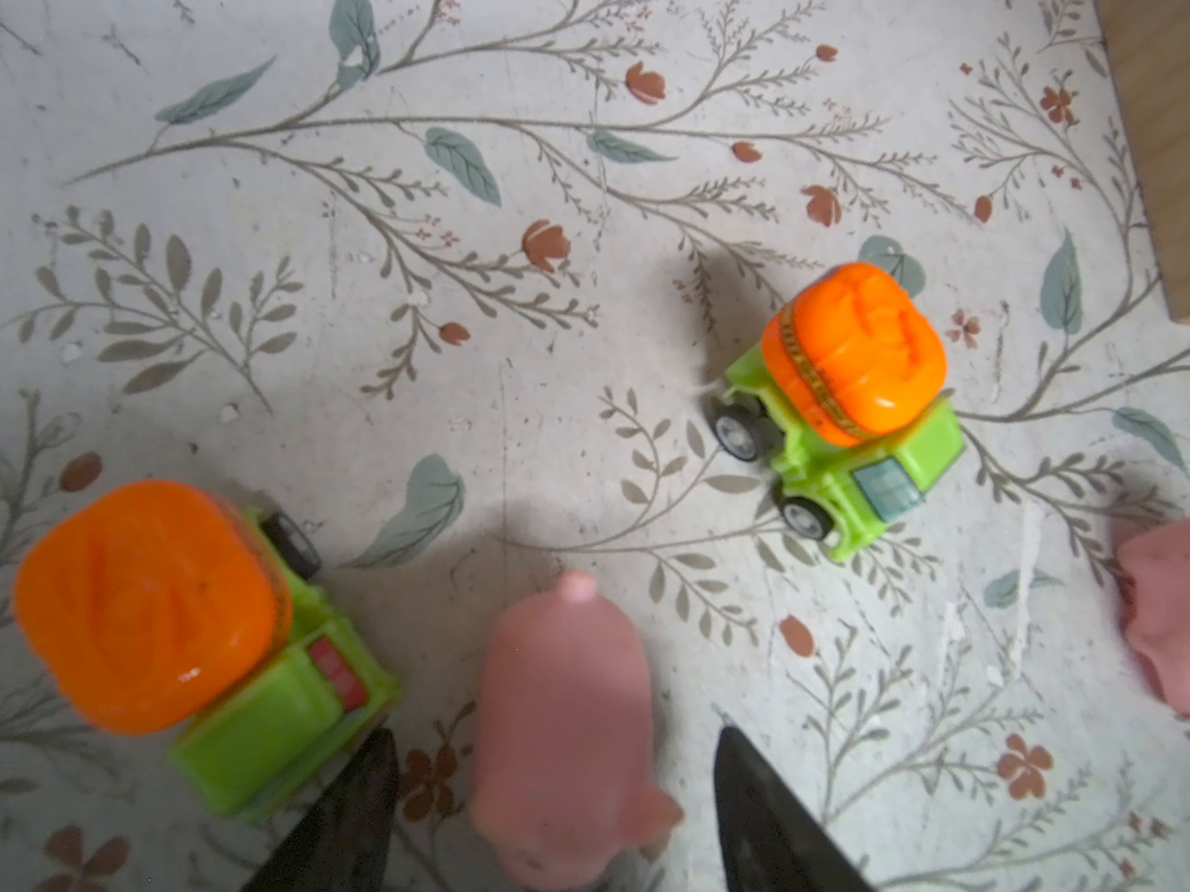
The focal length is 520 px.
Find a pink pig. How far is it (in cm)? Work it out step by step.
Pixel: (566, 801)
Edges: (475, 752), (651, 711)
Apparent size = √((651 − 475)² + (752 − 711)²) = 181 px
Physical size ≈ 3.0 cm
Depth = focal length × physical size ÷ apparent size = 520 × 3.0 ÷ 181 = 8.6 cm
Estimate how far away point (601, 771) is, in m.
0.081
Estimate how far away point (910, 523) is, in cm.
12.7
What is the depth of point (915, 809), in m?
0.115
